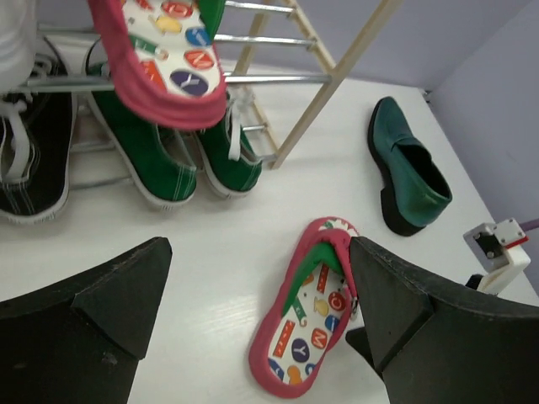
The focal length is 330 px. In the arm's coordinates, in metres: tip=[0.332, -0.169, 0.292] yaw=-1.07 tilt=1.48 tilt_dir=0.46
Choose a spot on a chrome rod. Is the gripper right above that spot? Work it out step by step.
Chrome rod: pixel (76, 83)
Going straight down, the gripper lands at: (174, 347)
Offset right in the image ≈ -0.124 m
Offset up in the image ≈ 0.146 m
Image right, in the arm's axes = (cos(yaw), sin(yaw)) = (cos(-1.07), sin(-1.07)) = (0.480, -0.877)
Image up, in the arm's axes = (-sin(yaw), cos(yaw)) = (0.877, 0.480)
Move = offset right × image right + offset up × image up = -0.124 × (0.480, -0.877) + 0.146 × (0.877, 0.480) = (0.069, 0.179) m
Goal = tip + move = (0.332, -0.169) + (0.069, 0.179) = (0.401, 0.010) m
Length of the move = √(0.069² + 0.179²) = 0.192 m
Lined up (within 0.02 m)? 0.192 ≥ 0.02, so no
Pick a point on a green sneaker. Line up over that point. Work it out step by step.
Green sneaker: pixel (157, 160)
Going straight down, the gripper lands at: (174, 347)
Offset right in the image ≈ -0.059 m
Offset up in the image ≈ 0.179 m
Image right, in the arm's axes = (cos(yaw), sin(yaw)) = (cos(-1.07), sin(-1.07)) = (0.480, -0.877)
Image up, in the arm's axes = (-sin(yaw), cos(yaw)) = (0.877, 0.480)
Move = offset right × image right + offset up × image up = -0.059 × (0.480, -0.877) + 0.179 × (0.877, 0.480) = (0.129, 0.138) m
Goal = tip + move = (0.332, -0.169) + (0.129, 0.138) = (0.461, -0.031) m
Length of the move = √(0.129² + 0.138²) = 0.189 m
Lined up before the move (within 0.02 m)? 0.189 ≥ 0.02, so no
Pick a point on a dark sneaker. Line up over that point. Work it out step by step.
Dark sneaker: pixel (38, 121)
Going straight down, the gripper lands at: (174, 347)
Offset right in the image ≈ -0.181 m
Offset up in the image ≈ 0.190 m
Image right, in the arm's axes = (cos(yaw), sin(yaw)) = (cos(-1.07), sin(-1.07)) = (0.480, -0.877)
Image up, in the arm's axes = (-sin(yaw), cos(yaw)) = (0.877, 0.480)
Move = offset right × image right + offset up × image up = -0.181 × (0.480, -0.877) + 0.190 × (0.877, 0.480) = (0.080, 0.250) m
Goal = tip + move = (0.332, -0.169) + (0.080, 0.250) = (0.412, 0.081) m
Length of the move = √(0.080² + 0.250²) = 0.262 m
Lined up before the move (within 0.02 m)? 0.262 ≥ 0.02, so no
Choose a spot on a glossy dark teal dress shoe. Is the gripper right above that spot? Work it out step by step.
Glossy dark teal dress shoe: pixel (416, 193)
Going straight down, the gripper lands at: (174, 347)
Offset right in the image ≈ 0.331 m
Offset up in the image ≈ 0.237 m
Image right, in the arm's axes = (cos(yaw), sin(yaw)) = (cos(-1.07), sin(-1.07)) = (0.480, -0.877)
Image up, in the arm's axes = (-sin(yaw), cos(yaw)) = (0.877, 0.480)
Move = offset right × image right + offset up × image up = 0.331 × (0.480, -0.877) + 0.237 × (0.877, 0.480) = (0.367, -0.177) m
Goal = tip + move = (0.332, -0.169) + (0.367, -0.177) = (0.699, -0.346) m
Length of the move = √(0.367² + (-0.177)²) = 0.407 m
Lined up (within 0.02 m)? 0.407 ≥ 0.02, so no
